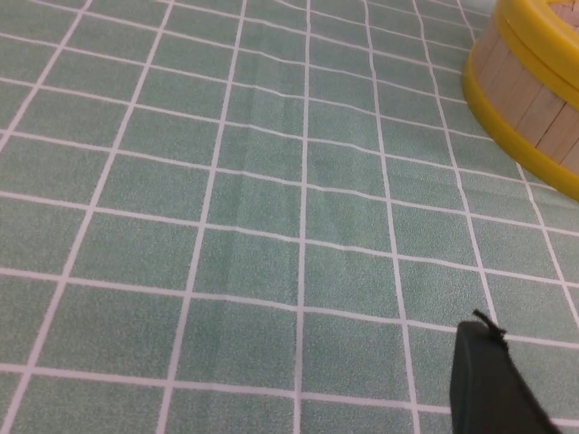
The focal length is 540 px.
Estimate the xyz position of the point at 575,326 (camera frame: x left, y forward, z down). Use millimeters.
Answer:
(-142, 262, 54)

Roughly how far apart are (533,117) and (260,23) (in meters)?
0.198

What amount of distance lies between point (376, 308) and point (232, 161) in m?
0.109

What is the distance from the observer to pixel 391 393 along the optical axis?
0.215 metres

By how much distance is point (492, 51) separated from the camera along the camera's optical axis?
35.7cm

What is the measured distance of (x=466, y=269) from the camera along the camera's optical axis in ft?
0.891

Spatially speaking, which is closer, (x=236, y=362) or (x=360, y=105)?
(x=236, y=362)

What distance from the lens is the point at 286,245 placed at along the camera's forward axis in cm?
25.7

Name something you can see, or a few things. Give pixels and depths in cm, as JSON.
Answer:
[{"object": "steamer basket", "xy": [574, 138], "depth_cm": 31.7}]

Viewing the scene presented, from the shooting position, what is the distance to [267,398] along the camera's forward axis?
203mm

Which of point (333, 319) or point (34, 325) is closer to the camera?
point (34, 325)

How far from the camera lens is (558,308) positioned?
0.878 feet

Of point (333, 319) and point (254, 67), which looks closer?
point (333, 319)

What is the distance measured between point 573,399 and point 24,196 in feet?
0.837

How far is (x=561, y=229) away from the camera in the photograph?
31.1 cm

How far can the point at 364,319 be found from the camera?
237 millimetres

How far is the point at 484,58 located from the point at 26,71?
0.282 meters

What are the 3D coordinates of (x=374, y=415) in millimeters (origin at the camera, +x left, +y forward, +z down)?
(-33, 207, 76)
